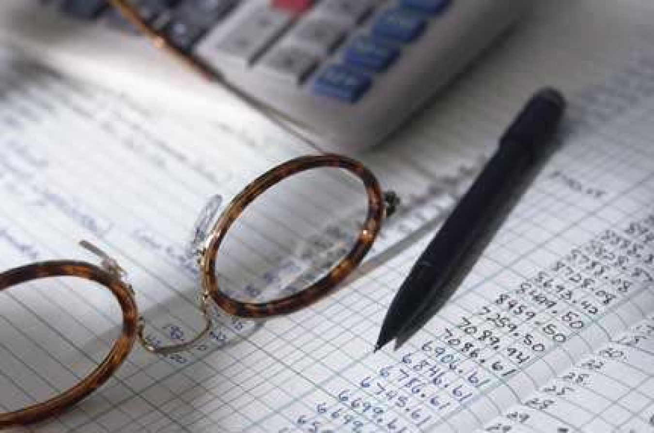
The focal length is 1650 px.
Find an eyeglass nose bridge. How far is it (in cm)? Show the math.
Location: (181, 345)
Edge pixels: (143, 348), (210, 317)
Apparent span = √((210 - 143)² + (348 - 317)²) = 74 px
Actual span ≈ 1.7 cm
Distance from the camera = focal length · actual span / apparent span = 1650 · 1.7 / 74 = 37.9 cm
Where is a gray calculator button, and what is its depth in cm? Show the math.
Location: (254, 35)
Edge pixels: (222, 54), (287, 13)
Apparent span = √((287 - 222)² + (54 - 13)²) = 77 px
Actual span ≈ 2.2 cm
Distance from the camera = focal length · actual span / apparent span = 1650 · 2.2 / 77 = 47.1 cm
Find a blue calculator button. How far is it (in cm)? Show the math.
Location: (342, 83)
Edge pixels: (315, 81), (369, 85)
Apparent span = √((369 - 315)² + (85 - 81)²) = 54 px
Actual span ≈ 1.5 cm
Distance from the camera = focal length · actual span / apparent span = 1650 · 1.5 / 54 = 45.8 cm
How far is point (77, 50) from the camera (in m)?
0.472
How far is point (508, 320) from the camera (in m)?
0.375
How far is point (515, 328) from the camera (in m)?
0.373
